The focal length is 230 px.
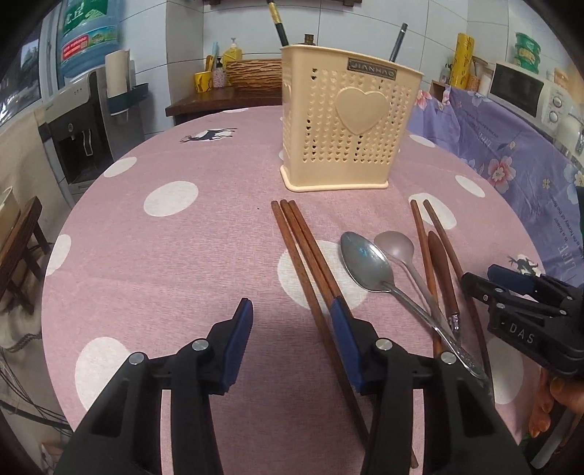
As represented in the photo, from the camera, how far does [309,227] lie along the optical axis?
20.6 cm

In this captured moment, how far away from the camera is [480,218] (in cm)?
24.7

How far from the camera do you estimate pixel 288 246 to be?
185 mm

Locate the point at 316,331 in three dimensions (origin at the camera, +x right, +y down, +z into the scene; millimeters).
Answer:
(16, 57, 140)

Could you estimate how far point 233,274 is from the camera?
0.167m

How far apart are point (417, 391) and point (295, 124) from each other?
240 mm

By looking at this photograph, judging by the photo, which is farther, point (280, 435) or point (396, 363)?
point (280, 435)

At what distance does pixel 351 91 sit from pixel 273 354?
222mm

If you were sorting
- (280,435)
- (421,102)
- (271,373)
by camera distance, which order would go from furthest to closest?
(421,102) → (271,373) → (280,435)

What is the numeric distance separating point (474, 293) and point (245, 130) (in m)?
0.435

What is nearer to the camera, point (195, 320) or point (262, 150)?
point (195, 320)

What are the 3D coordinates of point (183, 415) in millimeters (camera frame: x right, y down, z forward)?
(-29, 45, 41)

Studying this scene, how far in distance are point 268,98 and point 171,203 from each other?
2.051 ft

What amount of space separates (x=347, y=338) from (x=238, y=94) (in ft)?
2.964

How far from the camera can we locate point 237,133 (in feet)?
1.210

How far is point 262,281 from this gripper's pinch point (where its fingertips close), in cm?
4.2

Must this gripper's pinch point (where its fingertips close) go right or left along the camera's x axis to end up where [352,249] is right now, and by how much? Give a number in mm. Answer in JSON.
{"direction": "right", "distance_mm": 47}

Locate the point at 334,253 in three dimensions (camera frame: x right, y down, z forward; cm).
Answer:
(3.5, 0.6, 18.7)

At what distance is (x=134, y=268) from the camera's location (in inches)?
6.42

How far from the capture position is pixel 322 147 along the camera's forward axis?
0.699 feet

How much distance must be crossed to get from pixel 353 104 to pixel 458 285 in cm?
19.8

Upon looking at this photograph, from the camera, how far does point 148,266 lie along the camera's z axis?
166mm

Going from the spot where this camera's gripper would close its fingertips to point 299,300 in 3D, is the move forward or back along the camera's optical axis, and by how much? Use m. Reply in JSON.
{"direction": "forward", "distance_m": 0.025}

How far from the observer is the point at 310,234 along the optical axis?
0.637 ft

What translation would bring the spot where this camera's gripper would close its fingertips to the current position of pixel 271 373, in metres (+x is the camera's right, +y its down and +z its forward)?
(-0.013, 0.043, -0.011)

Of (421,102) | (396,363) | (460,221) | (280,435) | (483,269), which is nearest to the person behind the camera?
(396,363)

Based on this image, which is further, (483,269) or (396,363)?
(483,269)
